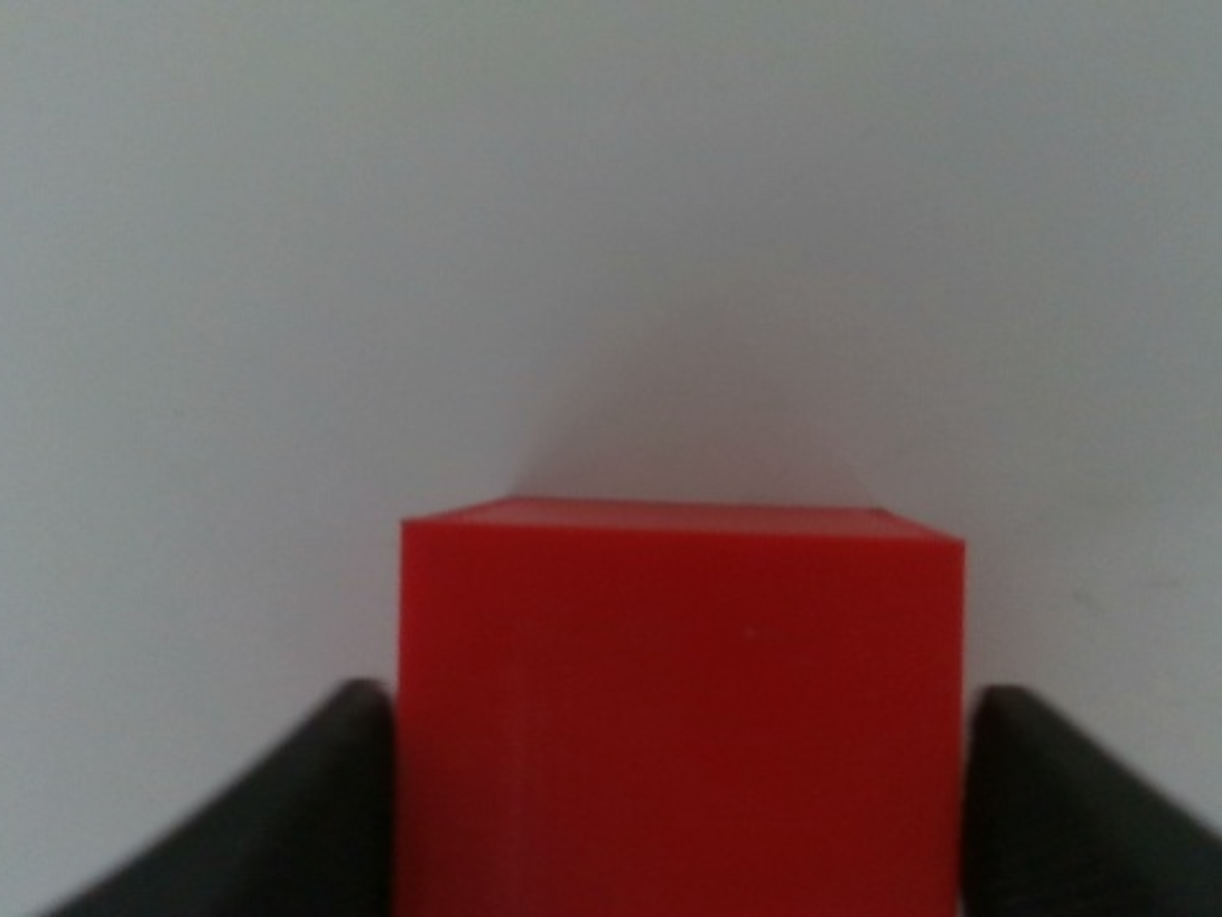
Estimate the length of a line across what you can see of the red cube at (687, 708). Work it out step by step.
Real span ≈ 5.3 cm
Edge pixels: (398, 708), (958, 708)
Apparent span = 958 − 398 = 560 px
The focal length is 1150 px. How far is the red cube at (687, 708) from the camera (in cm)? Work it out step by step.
Distance = focal length × real span ÷ apparent span = 1150 × 5.3 ÷ 560 = 10.9 cm
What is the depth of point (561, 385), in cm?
16.3
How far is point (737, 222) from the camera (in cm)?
16.1
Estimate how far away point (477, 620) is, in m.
0.108
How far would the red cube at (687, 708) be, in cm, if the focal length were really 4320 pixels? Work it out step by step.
Distance = focal length × real span ÷ apparent span = 4320 × 5.3 ÷ 560 = 40.9 cm
